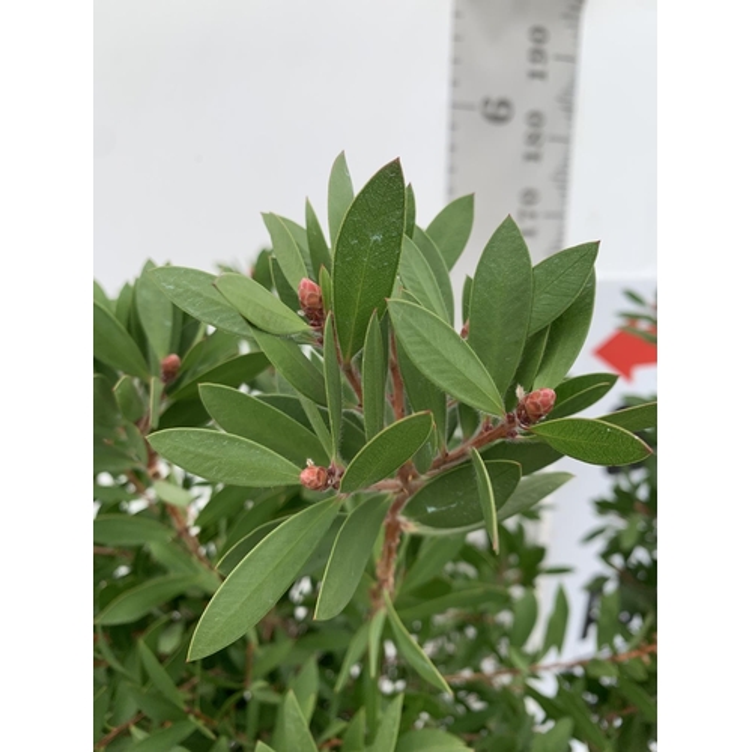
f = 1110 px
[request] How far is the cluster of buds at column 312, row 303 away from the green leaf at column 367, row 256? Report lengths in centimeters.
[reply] About 2.7 centimeters
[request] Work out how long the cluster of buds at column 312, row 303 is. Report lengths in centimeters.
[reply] About 1.7 centimeters
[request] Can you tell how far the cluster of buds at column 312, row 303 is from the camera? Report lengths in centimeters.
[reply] About 34.7 centimeters
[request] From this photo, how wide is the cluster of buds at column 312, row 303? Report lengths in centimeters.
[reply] About 0.7 centimeters
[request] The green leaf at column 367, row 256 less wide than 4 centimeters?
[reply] Yes
